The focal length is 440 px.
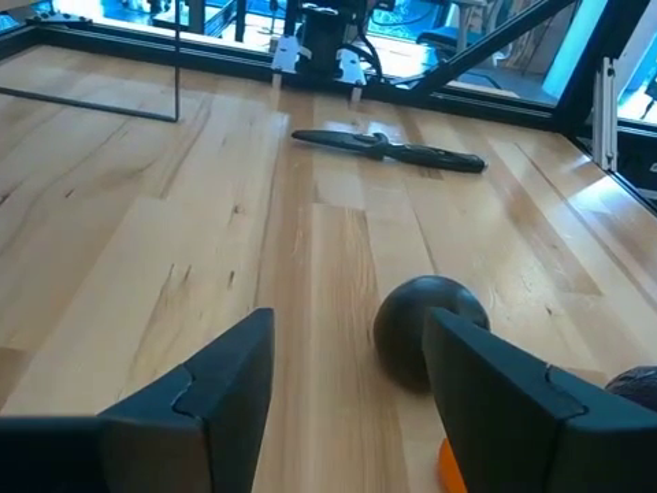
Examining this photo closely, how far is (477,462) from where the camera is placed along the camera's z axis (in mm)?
80

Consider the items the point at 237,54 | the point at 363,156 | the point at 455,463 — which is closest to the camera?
the point at 455,463

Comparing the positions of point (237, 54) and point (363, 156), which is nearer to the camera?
point (363, 156)

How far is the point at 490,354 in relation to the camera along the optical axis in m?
0.080

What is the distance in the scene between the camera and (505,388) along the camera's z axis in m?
0.070

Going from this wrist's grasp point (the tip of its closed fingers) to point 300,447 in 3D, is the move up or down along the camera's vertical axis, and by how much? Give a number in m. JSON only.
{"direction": "down", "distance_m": 0.069}

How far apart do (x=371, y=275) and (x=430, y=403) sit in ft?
0.326

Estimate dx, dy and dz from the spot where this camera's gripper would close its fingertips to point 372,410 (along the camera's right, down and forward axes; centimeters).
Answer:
(1.5, 6.0, 10.8)

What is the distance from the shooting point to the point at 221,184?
363 mm

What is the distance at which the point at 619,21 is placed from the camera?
1.873 ft

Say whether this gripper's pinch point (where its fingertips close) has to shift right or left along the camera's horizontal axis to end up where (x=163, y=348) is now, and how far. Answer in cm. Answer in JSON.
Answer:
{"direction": "left", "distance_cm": 9.1}

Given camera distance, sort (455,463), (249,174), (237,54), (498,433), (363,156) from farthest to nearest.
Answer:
1. (237,54)
2. (363,156)
3. (249,174)
4. (455,463)
5. (498,433)

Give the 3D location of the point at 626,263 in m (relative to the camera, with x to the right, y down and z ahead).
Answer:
(0.253, 0.015, 0.381)

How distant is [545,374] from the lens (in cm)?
7.1

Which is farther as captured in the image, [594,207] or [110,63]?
[110,63]

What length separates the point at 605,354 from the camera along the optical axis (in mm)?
283

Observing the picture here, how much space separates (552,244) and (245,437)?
0.374 metres

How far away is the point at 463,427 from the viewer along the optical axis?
85 millimetres

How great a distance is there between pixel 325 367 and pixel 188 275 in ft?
0.335

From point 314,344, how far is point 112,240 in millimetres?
148

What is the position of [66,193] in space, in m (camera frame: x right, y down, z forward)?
(-0.189, -0.038, 0.313)

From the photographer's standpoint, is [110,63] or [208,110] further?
[110,63]

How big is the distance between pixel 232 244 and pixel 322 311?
0.271 feet

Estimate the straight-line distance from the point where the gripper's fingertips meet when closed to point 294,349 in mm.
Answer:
136

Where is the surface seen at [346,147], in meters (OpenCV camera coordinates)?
(0.018, -0.101, 0.453)

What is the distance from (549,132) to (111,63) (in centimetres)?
60.6

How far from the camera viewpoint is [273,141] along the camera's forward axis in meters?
0.449
